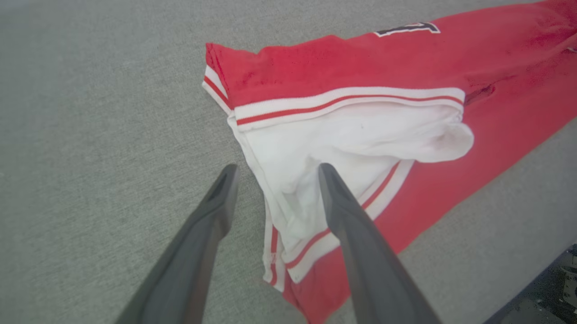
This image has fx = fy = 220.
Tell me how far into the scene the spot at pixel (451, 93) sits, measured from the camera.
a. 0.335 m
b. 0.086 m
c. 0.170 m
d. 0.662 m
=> c
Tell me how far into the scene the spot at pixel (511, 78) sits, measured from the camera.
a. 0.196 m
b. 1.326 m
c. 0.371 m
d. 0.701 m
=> a
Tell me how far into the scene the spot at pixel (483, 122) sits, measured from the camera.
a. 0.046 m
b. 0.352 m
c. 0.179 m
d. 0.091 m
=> c
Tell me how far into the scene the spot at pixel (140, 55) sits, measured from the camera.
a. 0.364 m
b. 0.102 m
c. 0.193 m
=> c
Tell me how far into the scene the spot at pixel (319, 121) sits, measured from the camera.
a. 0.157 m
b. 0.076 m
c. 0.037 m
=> a
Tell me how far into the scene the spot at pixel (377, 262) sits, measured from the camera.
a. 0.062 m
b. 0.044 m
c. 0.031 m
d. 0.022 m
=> a
